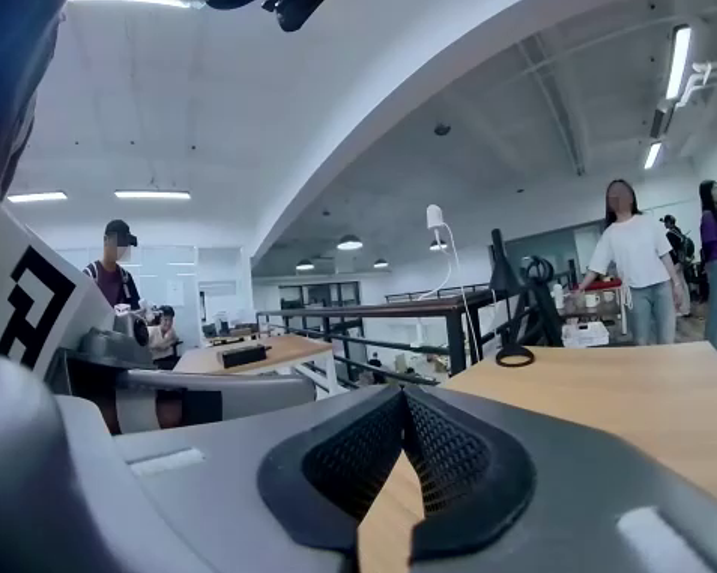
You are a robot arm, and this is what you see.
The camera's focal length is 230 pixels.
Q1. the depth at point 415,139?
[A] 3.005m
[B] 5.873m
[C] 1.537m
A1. [A]

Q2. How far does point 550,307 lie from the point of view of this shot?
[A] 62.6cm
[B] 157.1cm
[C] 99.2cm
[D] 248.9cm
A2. [C]

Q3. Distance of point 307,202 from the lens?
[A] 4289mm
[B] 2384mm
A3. [B]

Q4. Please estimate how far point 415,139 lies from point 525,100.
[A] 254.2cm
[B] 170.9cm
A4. [B]

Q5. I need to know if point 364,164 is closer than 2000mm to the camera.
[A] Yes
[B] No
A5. [B]

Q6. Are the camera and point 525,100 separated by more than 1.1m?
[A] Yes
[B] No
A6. [A]

